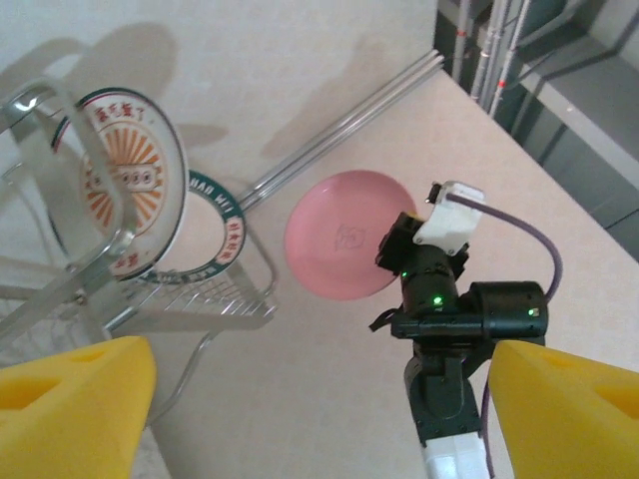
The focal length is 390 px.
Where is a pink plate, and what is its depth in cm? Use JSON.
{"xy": [337, 225], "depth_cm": 58.9}
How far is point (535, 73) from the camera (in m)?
2.936
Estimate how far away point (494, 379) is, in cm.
9.3
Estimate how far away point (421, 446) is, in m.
0.354
